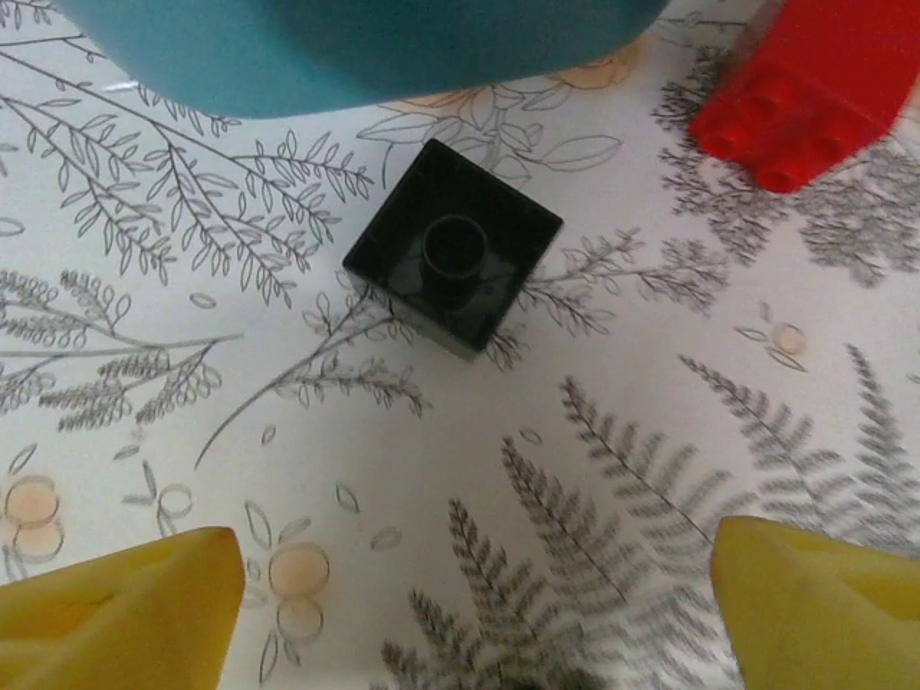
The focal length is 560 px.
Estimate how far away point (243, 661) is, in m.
0.12
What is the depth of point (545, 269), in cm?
13.3
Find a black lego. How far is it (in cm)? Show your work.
Pixel: (453, 266)
Edge pixels: (383, 206), (518, 293)
Size in the image = sqrt((518 - 383)^2 + (293 - 206)^2) = 161 px
Actual size ≈ 3.1 cm
Depth = focal length * actual size / size in the image = 560 * 3.1 / 161 = 10.8 cm
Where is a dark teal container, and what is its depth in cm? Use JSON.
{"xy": [360, 52], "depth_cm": 10.4}
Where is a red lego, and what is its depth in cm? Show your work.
Pixel: (811, 95)
Edge pixels: (758, 41), (890, 127)
Size in the image = sqrt((890 - 758)^2 + (127 - 41)^2) = 158 px
Actual size ≈ 3.1 cm
Depth = focal length * actual size / size in the image = 560 * 3.1 / 158 = 11.0 cm
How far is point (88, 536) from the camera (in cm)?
11.7
